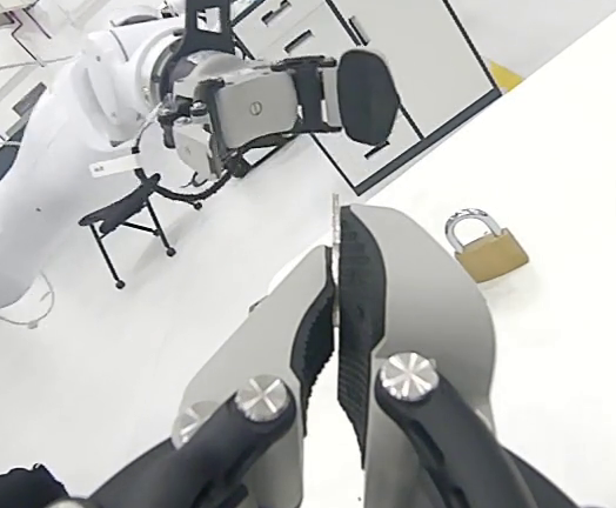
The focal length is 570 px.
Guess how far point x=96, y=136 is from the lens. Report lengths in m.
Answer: About 0.449 m
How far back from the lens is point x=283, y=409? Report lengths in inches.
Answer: About 3.3 in
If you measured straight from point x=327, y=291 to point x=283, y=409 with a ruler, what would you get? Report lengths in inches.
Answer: About 1.3 in
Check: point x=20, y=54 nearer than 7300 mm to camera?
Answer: Yes
